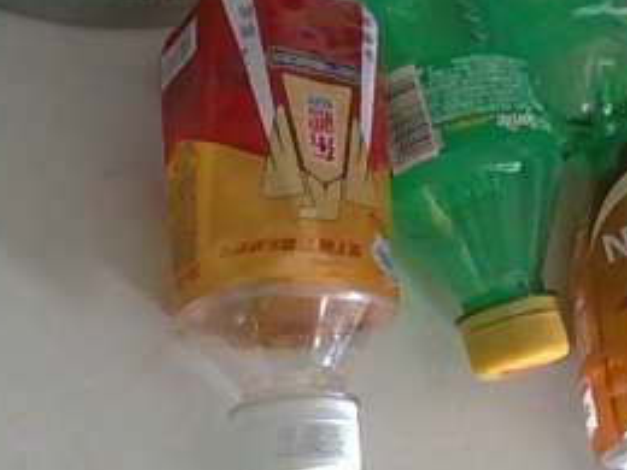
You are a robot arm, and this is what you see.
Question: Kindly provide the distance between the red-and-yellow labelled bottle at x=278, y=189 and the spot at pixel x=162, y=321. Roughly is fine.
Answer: Approx. 2 inches

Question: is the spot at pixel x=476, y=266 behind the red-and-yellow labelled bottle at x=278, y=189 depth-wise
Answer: Yep

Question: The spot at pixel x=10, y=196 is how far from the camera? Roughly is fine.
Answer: Approx. 10 inches

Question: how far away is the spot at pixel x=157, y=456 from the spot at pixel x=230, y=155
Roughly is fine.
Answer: Approx. 3 inches

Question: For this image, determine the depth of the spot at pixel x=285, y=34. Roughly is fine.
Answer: Approx. 10 inches

